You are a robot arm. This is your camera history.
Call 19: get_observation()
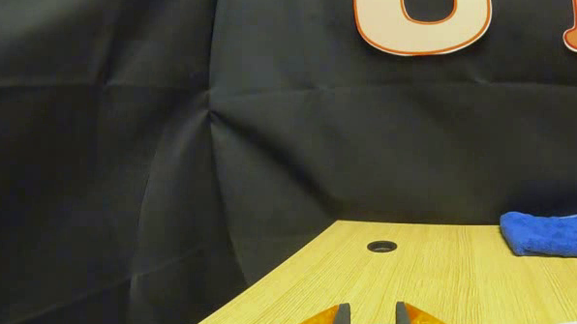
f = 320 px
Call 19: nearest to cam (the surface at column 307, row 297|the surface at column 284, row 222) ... the surface at column 307, row 297
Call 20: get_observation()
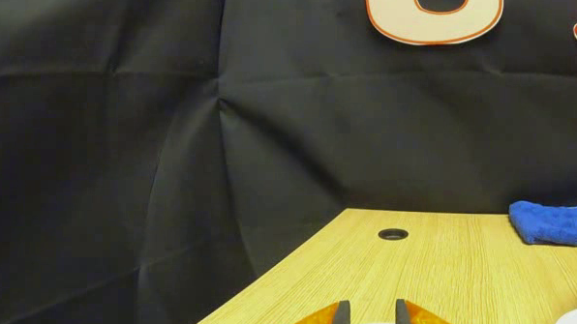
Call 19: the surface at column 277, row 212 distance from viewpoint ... 73 centimetres
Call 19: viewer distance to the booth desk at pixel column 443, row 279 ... 39 centimetres
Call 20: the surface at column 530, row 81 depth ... 44 centimetres
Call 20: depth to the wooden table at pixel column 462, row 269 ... 38 centimetres
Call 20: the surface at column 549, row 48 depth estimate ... 40 centimetres
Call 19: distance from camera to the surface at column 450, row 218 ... 59 centimetres
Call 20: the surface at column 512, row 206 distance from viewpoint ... 52 centimetres
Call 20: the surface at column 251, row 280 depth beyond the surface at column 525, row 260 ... 42 centimetres
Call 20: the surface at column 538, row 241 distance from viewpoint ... 39 centimetres
